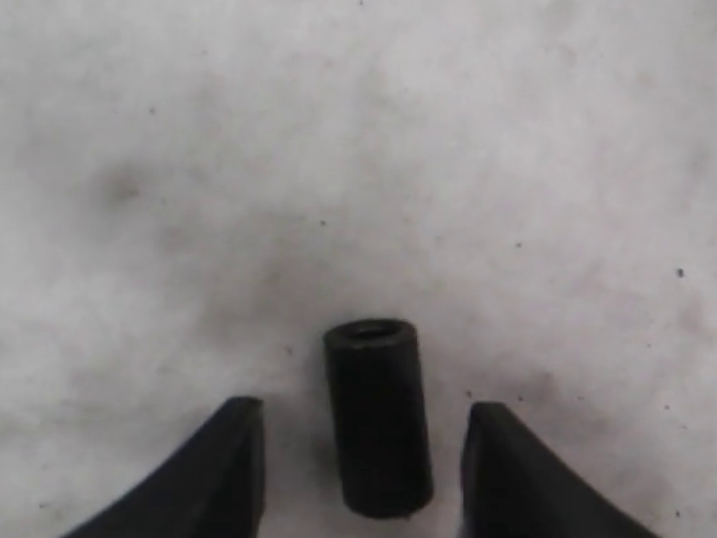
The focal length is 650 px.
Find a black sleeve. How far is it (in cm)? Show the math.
Location: (376, 416)
Edge pixels: (367, 318), (389, 518)
Size in pixels = √((389 − 367)² + (518 − 318)²) = 201 px
Actual size ≈ 3.5 cm
Distance = focal length × actual size ÷ size in pixels = 650 × 3.5 ÷ 201 = 11.3 cm
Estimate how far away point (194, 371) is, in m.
0.119
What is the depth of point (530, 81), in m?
0.131
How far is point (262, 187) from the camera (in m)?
0.118
